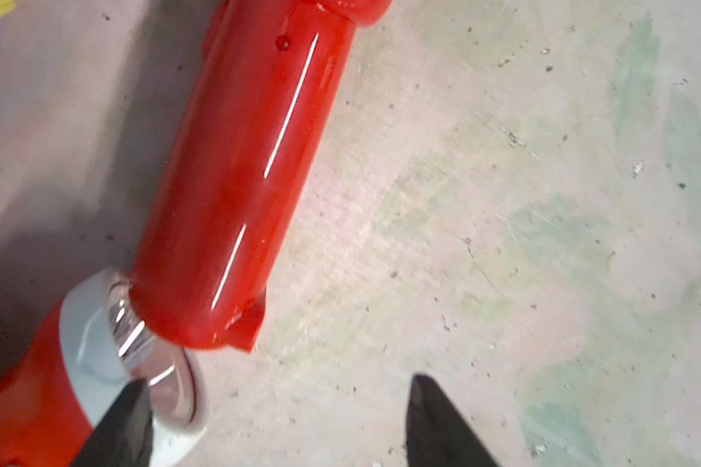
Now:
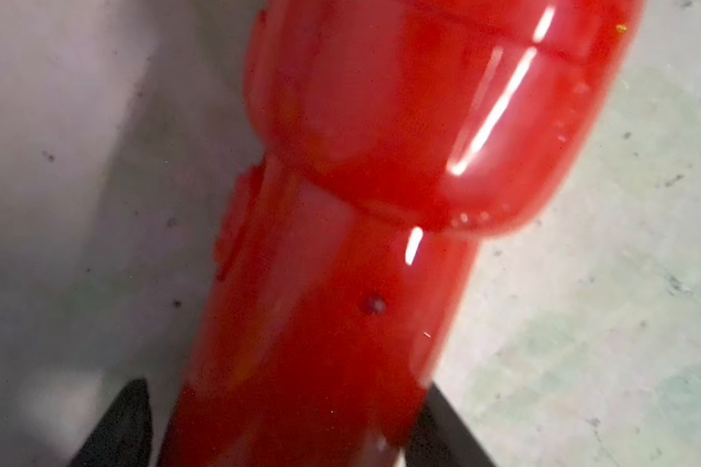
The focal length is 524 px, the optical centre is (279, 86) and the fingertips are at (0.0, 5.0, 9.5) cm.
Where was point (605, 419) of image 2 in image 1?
[475, 240]
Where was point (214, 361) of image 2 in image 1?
[204, 98]
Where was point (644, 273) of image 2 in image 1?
[491, 128]
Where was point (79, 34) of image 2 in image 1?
out of view
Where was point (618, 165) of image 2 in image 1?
[466, 50]
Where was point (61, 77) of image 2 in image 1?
out of view
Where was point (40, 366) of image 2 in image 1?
[90, 164]
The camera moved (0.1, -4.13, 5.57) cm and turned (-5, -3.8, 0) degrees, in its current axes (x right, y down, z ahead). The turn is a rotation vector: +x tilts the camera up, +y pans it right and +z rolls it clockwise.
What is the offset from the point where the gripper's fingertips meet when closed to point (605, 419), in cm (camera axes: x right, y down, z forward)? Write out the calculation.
Match in image 1: (475, 240)
Lens distortion: small
Without the rotation = (475, 240) rotated by (5, 3.8, 0) degrees = (511, 195)
Shift in y = 195 - 419 = -224 px
Pixels from centre = 195 - 86 = 109 px
Depth = (focal length * move down - pixels from centre * move ahead) / shift = (524 * (-4.13) - 109 * 5.57) / (-224) = (-2164.12 - 607.13) / (-224) = -2771.25 / (-224) = 12.4 cm
Right of the camera ≈ 7.8 cm
Down from the camera ≈ 7.4 cm
From the fingertips = (right, down, depth) - fingertips = (7.8, 7.4, 12.4) - (0.0, 5.0, 9.5) = (7.8, 2.4, 2.9) cm
Would closing now pinch that exact spot? no
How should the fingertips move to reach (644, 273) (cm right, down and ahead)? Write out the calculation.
Match in image 1: (491, 128)
Lens distortion: small
Without the rotation = (491, 128) rotated by (5, 3.8, 0) degrees = (532, 83)
Shift in y = 83 - 273 = -190 px
Pixels from centre = 83 - 86 = -3 px
Depth = (focal length * move down - pixels from centre * move ahead) / shift = (524 * (-4.13) - (-3) * 5.57) / (-190) = (-2164.12 - (-16.71)) / (-190) = -2147.41 / (-190) = 11.3 cm
Right of the camera ≈ 7.9 cm
Down from the camera ≈ 3.8 cm
From the fingertips = (right, down, depth) - fingertips = (7.9, 3.8, 11.3) - (0.0, 5.0, 9.5) = (7.9, -1.2, 1.8) cm
Would closing now pinch that exact spot? no
